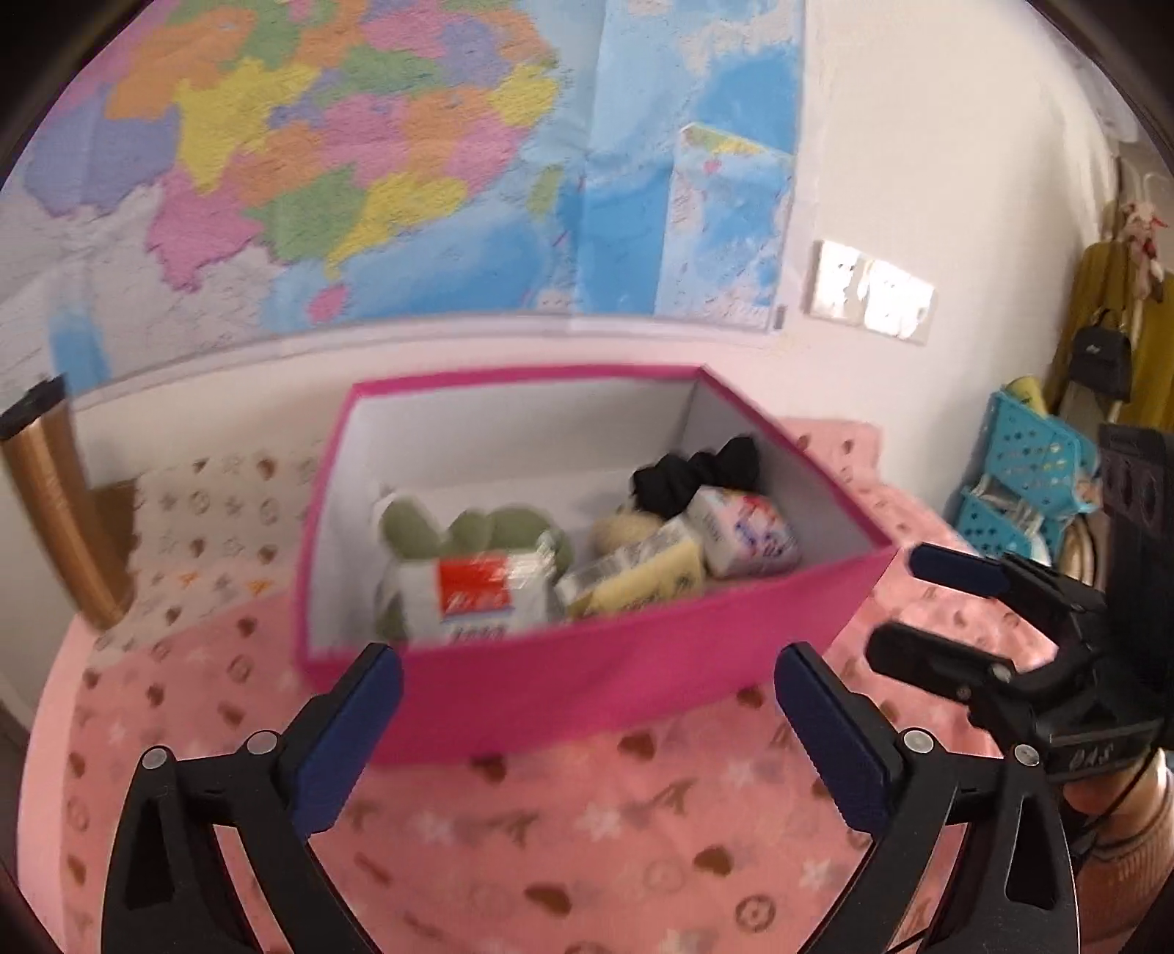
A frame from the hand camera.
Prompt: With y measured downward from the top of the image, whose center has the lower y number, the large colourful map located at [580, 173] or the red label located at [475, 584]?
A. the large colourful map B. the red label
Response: A. the large colourful map

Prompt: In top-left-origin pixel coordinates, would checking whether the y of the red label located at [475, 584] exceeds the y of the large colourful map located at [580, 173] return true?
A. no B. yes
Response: B. yes

